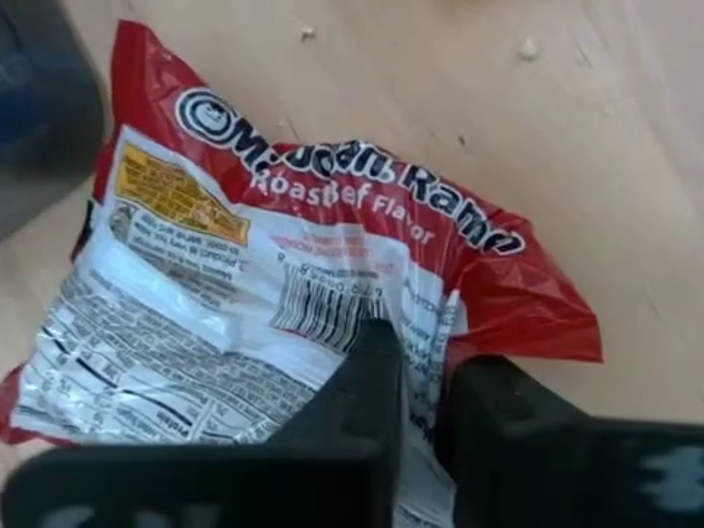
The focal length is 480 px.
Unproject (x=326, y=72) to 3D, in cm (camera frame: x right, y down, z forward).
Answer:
(-0.6, -4.8, 11.8)

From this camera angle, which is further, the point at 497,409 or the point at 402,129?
the point at 402,129

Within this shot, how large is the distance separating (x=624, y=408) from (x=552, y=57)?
0.09m

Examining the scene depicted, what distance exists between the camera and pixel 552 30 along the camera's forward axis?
0.10m

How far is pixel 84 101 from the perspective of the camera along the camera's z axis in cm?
14.1

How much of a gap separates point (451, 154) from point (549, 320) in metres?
0.04

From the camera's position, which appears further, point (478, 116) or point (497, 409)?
point (478, 116)

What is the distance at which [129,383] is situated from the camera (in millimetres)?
108

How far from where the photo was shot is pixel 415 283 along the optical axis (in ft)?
0.32

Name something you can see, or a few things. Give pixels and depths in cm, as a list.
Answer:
- red-and-white roast beef packet (283, 279): 10.7 cm

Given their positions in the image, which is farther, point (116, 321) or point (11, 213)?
point (11, 213)

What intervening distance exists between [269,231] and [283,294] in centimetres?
1.5

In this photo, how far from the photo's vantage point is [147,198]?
0.11m

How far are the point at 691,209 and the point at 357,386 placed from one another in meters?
0.09

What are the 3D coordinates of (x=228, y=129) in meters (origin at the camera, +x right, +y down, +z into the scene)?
(-0.029, -0.031, 0.110)

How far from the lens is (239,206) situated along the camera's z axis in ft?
0.35

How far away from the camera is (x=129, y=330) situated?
111mm

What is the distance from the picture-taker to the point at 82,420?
109 millimetres
